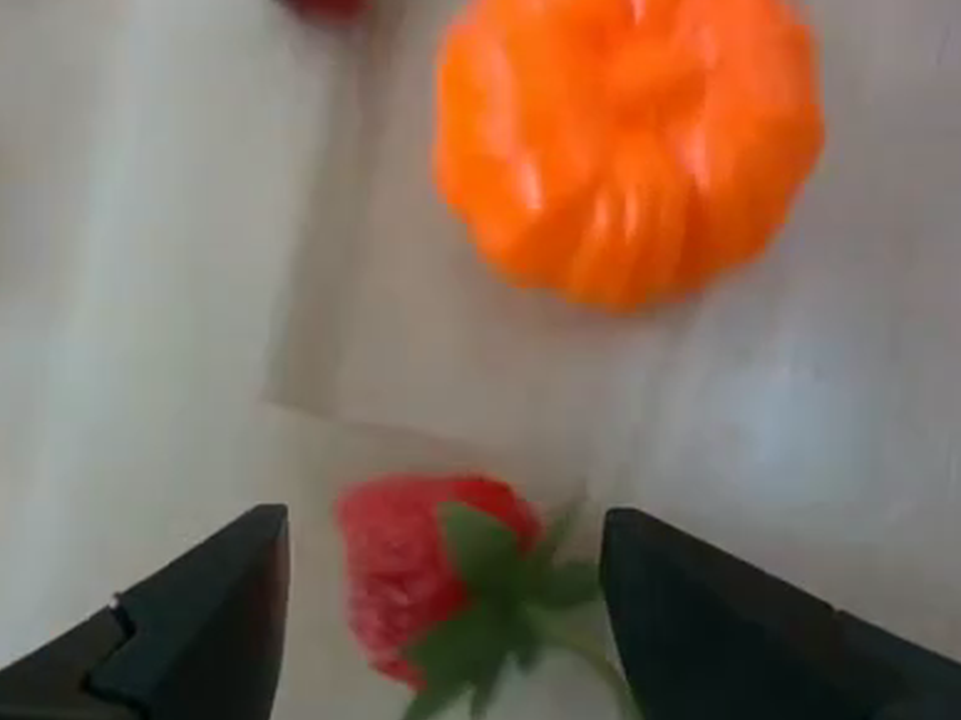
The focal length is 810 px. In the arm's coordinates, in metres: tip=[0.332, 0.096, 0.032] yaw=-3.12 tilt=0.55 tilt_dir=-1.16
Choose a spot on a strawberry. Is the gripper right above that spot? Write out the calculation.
Strawberry: pixel (428, 584)
Where the gripper would land: (448, 541)
Gap right in the image ≈ -0.002 m
Gap up in the image ≈ -0.006 m
Image right, in the arm's axes = (cos(yaw), sin(yaw)) = (cos(-3.12), sin(-3.12)) = (-1.000, -0.022)
Image up, in the arm's axes = (-sin(yaw), cos(yaw)) = (0.022, -1.000)
Move = gap right · image right + gap up · image up = -0.002 · (-1.000, -0.022) + (-0.006) · (0.022, -1.000) = (0.002, 0.006) m
Target = tip + move = (0.332, 0.096) + (0.002, 0.006) = (0.334, 0.102) m
Distance to move = √(0.002² + 0.006²) = 0.006 m
Lined up (within 0.02 m)? 0.006 < 0.02, so yes
